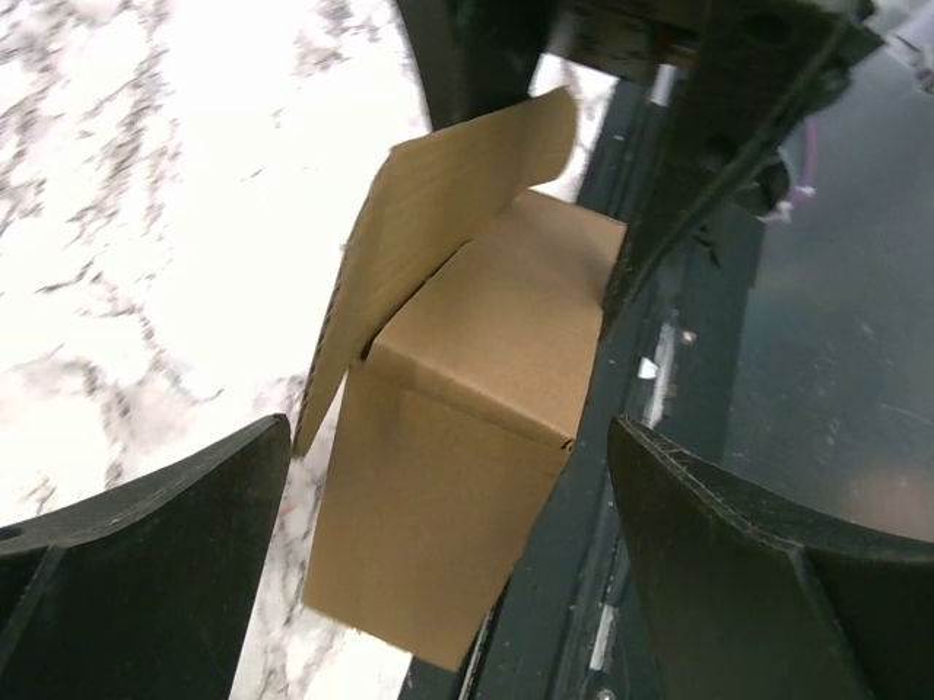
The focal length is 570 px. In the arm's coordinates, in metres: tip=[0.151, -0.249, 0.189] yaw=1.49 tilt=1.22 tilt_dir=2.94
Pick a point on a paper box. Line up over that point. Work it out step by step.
Paper box: at (467, 436)
Spot straight below the gripper: (446, 428)
Offset right in the image ≈ -0.002 m
Offset up in the image ≈ -0.006 m
Image right, in the arm's axes = (cos(yaw), sin(yaw)) = (cos(1.49), sin(1.49)) = (0.081, 0.997)
Image up, in the arm's axes = (-sin(yaw), cos(yaw)) = (-0.997, 0.081)
Move = offset right × image right + offset up × image up = -0.002 × (0.081, 0.997) + (-0.006) × (-0.997, 0.081) = (0.006, -0.002) m
Goal = tip + move = (0.151, -0.249) + (0.006, -0.002) = (0.157, -0.251) m
Distance to move = √(0.006² + (-0.002)²) = 0.006 m
Lined up before moving (within 0.02 m)? 0.006 < 0.02, so yes
